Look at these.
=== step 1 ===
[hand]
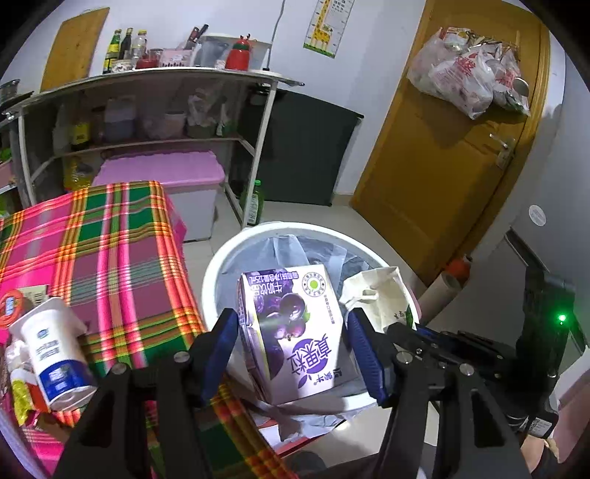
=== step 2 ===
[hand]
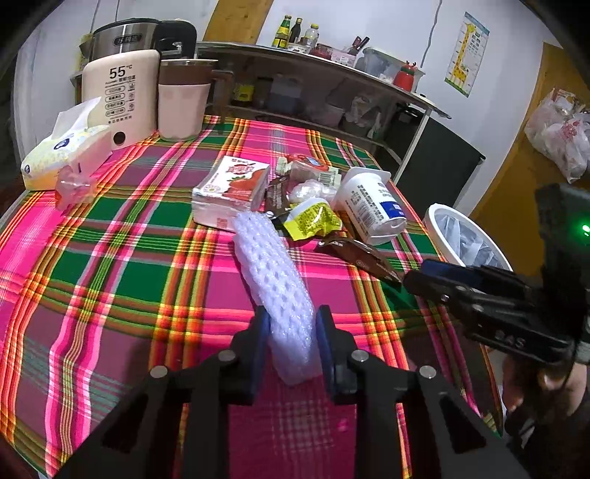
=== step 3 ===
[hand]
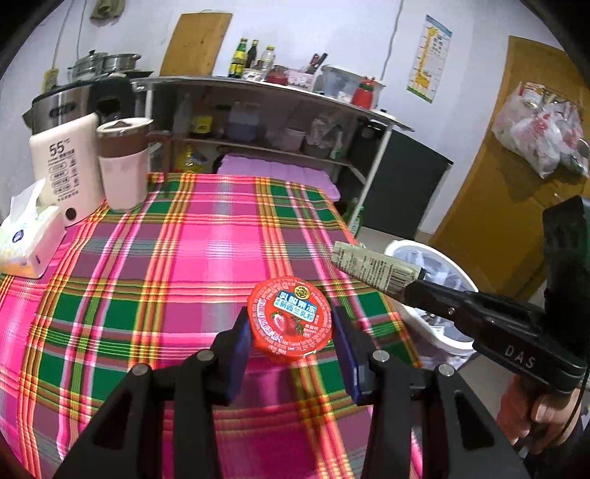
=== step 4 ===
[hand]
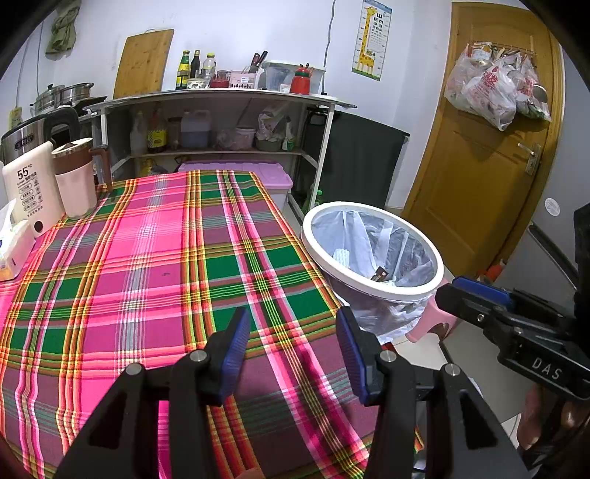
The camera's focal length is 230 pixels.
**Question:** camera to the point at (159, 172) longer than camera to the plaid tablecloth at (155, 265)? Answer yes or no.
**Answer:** Yes.

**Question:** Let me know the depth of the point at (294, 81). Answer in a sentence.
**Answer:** Along the camera's viewing axis, the point at (294, 81) is 74.0 cm out.

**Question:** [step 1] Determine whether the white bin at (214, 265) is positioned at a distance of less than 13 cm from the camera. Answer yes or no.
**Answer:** No.

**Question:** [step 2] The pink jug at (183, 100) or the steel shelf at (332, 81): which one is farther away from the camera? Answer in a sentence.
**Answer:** As for the pink jug at (183, 100) and the steel shelf at (332, 81), the farther away is the steel shelf.

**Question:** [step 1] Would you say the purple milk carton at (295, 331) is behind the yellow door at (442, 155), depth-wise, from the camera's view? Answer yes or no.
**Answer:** No.

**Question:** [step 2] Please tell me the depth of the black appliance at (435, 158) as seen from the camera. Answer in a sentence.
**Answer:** The camera sees the black appliance at (435, 158) at a depth of 109.7 cm.

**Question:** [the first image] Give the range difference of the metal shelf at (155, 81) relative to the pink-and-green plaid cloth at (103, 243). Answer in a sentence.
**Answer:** The distance from the camera to the metal shelf at (155, 81) exceeds that to the pink-and-green plaid cloth at (103, 243) by 50.4 cm.

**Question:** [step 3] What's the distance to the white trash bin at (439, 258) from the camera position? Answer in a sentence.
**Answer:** The depth of the white trash bin at (439, 258) is 40.1 cm.

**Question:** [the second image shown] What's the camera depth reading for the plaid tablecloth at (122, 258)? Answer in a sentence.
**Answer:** From the lens, the plaid tablecloth at (122, 258) is about 13.7 cm away.

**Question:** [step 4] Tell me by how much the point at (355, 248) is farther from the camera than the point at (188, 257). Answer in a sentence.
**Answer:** Relative to the point at (188, 257), the point at (355, 248) is further back by 20.9 cm.

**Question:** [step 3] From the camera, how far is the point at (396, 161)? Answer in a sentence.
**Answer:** The range from the camera to the point at (396, 161) is 117.5 cm.

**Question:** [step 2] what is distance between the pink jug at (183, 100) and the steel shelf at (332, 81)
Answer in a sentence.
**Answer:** Going straight from the pink jug at (183, 100) to the steel shelf at (332, 81) covers 112.0 cm.

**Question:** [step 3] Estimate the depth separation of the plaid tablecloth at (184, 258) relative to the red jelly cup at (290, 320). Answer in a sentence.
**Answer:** The distance from the camera to the plaid tablecloth at (184, 258) exceeds that to the red jelly cup at (290, 320) by 13.8 cm.

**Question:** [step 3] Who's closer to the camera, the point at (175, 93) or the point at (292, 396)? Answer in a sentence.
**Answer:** In the comparison between the point at (175, 93) and the point at (292, 396), the closer to the camera is the point at (292, 396).

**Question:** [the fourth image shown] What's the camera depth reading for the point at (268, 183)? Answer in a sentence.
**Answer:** The image puts the point at (268, 183) at a depth of 93.2 cm.

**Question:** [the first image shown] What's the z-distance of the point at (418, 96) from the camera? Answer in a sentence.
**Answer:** The point at (418, 96) appears at a camera distance of 94.5 cm.

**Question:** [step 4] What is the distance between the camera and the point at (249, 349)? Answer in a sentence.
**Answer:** In camera coordinates, the point at (249, 349) has a depth of 17.7 cm.

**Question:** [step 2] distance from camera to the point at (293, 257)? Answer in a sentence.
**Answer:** The image puts the point at (293, 257) at a depth of 18.2 cm.

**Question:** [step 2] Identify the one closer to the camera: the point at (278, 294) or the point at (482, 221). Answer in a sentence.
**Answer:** Weighing the point at (278, 294) against the point at (482, 221) for camera distance, the nearer is the point at (278, 294).

